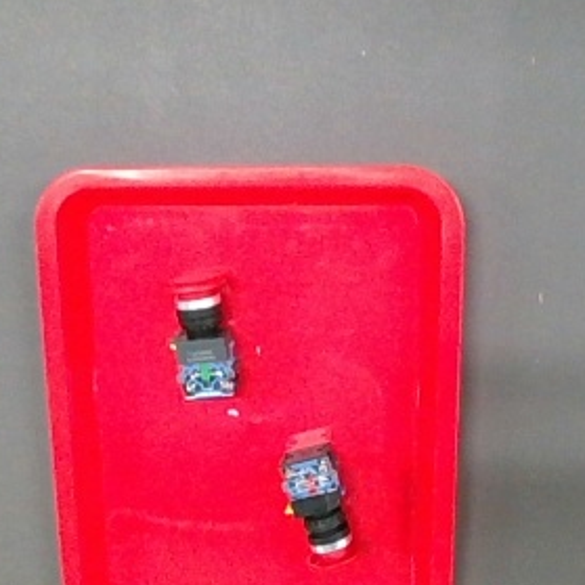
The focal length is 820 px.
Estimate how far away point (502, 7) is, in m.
0.486
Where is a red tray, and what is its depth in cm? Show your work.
Pixel: (185, 560)
Edges: (51, 415), (458, 415)
Size in pixels = 458 - 51 = 407 px
True size ≈ 26.9 cm
Depth = focal length * true size / size in pixels = 820 * 26.9 / 407 = 54.2 cm
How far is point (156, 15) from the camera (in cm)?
50.2
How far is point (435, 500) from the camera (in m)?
0.535
